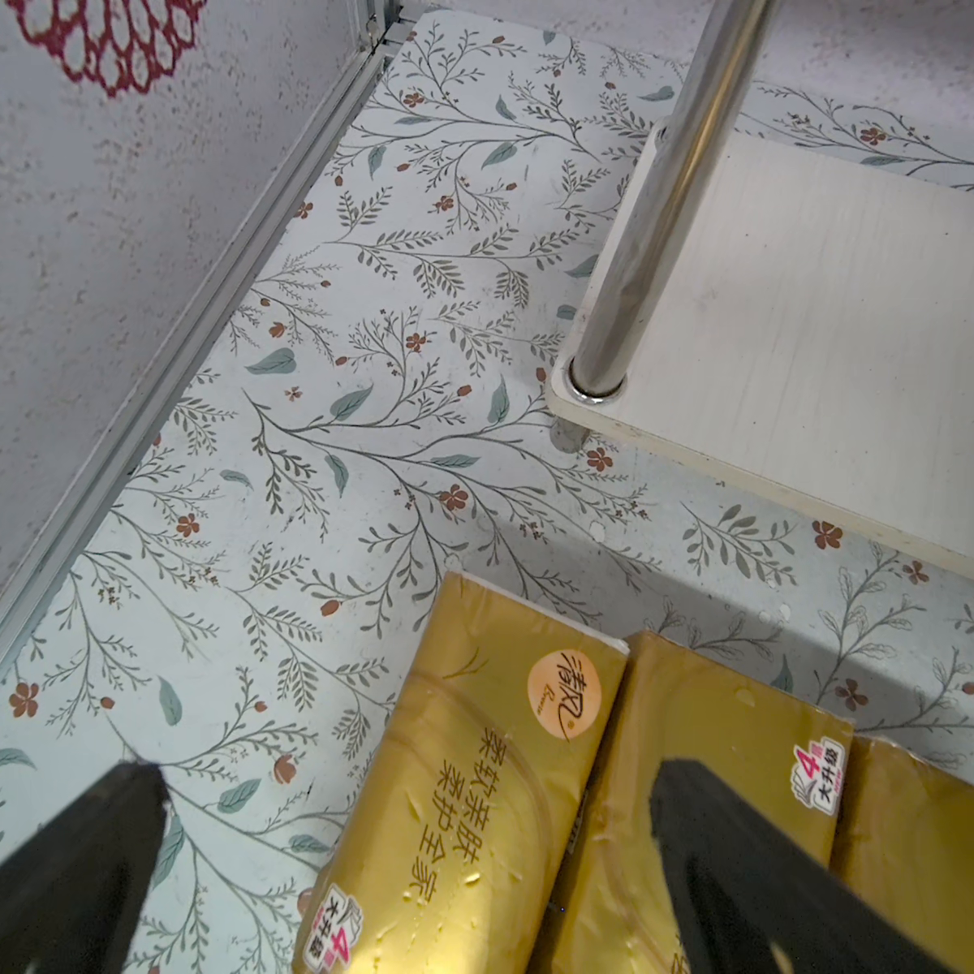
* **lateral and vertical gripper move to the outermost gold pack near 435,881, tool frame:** 0.5 cm to the right; 11.9 cm down
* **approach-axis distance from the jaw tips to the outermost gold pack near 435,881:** 5.2 cm
